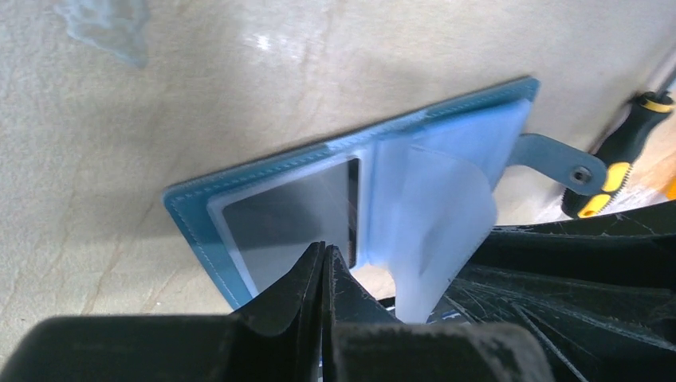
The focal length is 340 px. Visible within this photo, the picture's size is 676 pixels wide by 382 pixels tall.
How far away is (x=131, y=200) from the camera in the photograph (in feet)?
0.35

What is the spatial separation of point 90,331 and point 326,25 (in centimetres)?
8.8

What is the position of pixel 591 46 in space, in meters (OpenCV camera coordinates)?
(0.113, -0.067, 0.154)

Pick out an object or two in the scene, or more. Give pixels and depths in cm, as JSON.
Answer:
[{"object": "grey card", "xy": [287, 211], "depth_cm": 13.7}]

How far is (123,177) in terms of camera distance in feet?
0.33

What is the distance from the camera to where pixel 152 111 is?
91mm

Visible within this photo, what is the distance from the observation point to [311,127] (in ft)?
0.39

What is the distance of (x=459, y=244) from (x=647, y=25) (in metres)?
0.14

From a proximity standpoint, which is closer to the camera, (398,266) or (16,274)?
(16,274)

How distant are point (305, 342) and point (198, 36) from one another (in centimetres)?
7.8

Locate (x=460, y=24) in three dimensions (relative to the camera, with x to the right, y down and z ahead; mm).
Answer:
(39, -57, 113)

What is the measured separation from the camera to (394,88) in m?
0.12

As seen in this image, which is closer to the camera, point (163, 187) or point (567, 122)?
point (163, 187)

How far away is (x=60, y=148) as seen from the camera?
0.287 feet

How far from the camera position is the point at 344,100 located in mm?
116

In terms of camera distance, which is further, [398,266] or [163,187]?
[398,266]

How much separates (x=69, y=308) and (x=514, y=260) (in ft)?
0.60

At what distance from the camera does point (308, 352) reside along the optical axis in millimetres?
86
